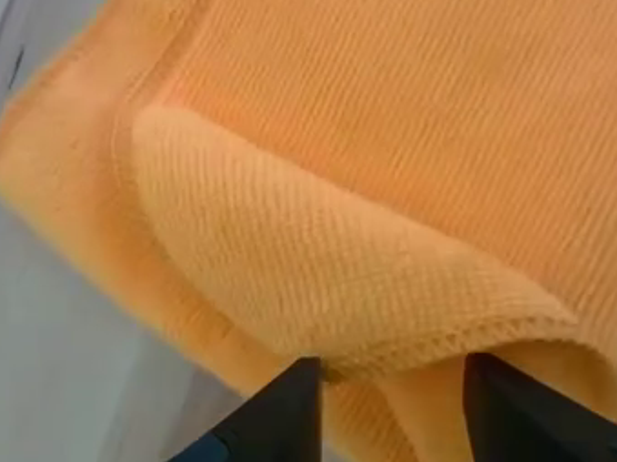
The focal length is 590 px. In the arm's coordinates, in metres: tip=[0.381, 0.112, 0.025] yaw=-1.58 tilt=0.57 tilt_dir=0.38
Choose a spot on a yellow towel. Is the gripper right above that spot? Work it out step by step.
Yellow towel: pixel (368, 151)
Where the gripper would land: (394, 382)
Gap right in the picture ≈ -0.008 m
Gap up in the picture ≈ 0.055 m
Picture right, in the arm's axes = (cos(yaw), sin(yaw)) = (cos(-1.58), sin(-1.58)) = (-0.009, -1.000)
Picture up, in the arm's axes = (-sin(yaw), cos(yaw)) = (1.000, -0.009)
Move = gap right * picture right + gap up * picture up = -0.008 * (-0.009, -1.000) + 0.055 * (1.000, -0.009) = (0.055, 0.008) m
Goal = tip + move = (0.381, 0.112) + (0.055, 0.008) = (0.436, 0.120) m
Distance to move = sqrt(0.055^2 + 0.008^2) = 0.056 m
Lined up (within 0.02 m)? 0.056 >= 0.02, so no
